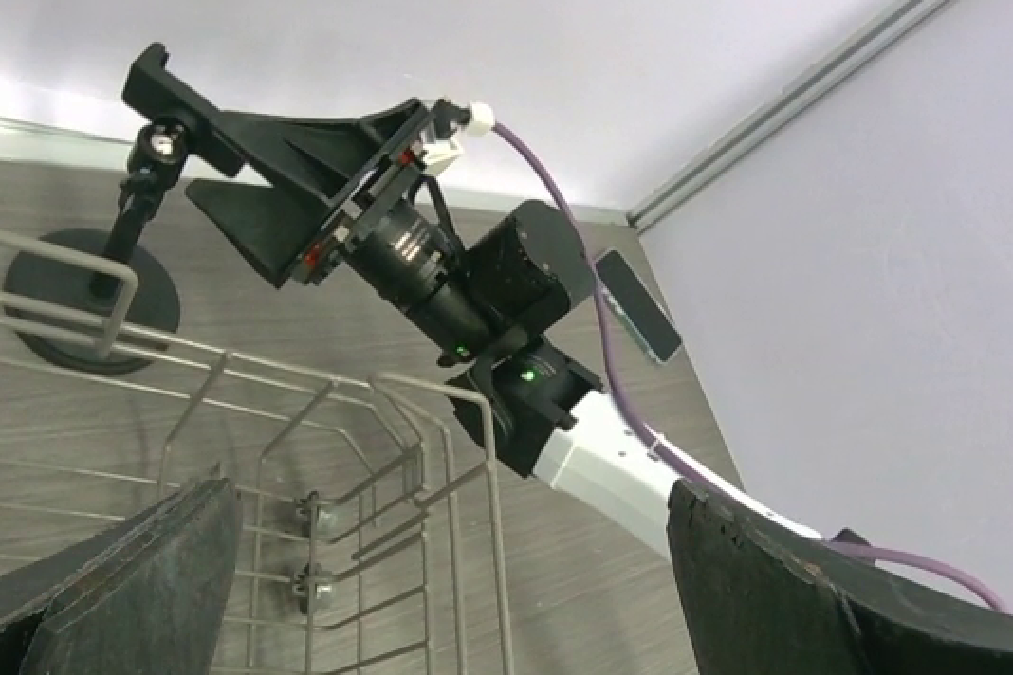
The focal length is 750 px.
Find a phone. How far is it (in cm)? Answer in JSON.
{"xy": [625, 291], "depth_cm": 90.1}
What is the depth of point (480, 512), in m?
0.649
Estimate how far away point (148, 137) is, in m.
0.398
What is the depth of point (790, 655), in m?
0.094
